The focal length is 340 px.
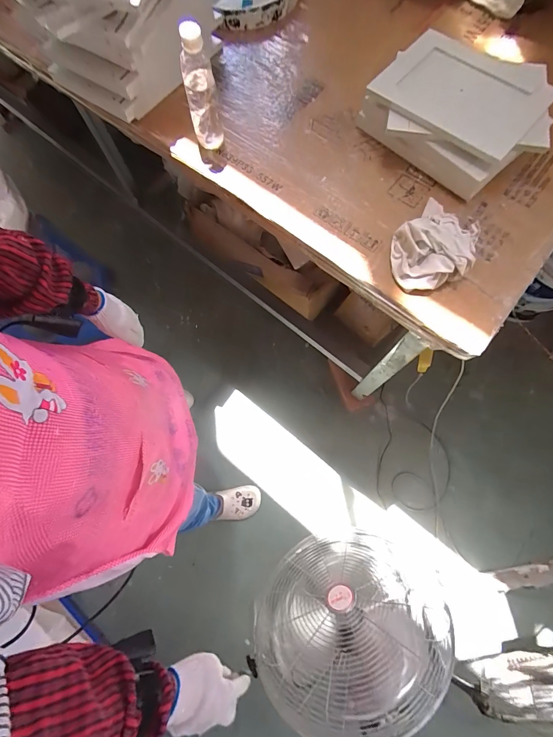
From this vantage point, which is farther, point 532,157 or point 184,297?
point 184,297

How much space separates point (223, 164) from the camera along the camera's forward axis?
641 millimetres

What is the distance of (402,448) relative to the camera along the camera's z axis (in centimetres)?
124.4

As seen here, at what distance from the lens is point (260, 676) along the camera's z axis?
81.9 cm

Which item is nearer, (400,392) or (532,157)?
(532,157)

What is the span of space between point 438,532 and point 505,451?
0.40m

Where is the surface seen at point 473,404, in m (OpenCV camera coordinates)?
(0.748, 0.137, 1.272)

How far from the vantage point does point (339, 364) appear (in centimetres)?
110.0

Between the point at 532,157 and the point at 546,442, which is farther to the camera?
the point at 546,442

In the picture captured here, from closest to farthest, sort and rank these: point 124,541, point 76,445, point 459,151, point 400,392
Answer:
point 76,445 → point 124,541 → point 459,151 → point 400,392

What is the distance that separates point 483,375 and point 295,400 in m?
0.72

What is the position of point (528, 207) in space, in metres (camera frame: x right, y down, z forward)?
(0.458, -0.291, 0.608)

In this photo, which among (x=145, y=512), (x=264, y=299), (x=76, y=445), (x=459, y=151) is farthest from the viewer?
(x=264, y=299)

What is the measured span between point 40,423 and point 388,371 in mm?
767

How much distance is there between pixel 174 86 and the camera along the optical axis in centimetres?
62.1

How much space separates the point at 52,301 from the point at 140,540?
363 mm

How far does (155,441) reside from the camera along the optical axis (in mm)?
533

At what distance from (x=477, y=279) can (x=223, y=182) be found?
1.616 feet

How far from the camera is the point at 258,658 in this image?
85.6 cm

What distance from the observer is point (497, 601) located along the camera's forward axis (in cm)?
107.2

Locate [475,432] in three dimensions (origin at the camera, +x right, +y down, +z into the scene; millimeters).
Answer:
(749, 240, 1262)

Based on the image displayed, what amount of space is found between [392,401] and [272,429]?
48.7cm

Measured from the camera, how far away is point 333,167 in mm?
646
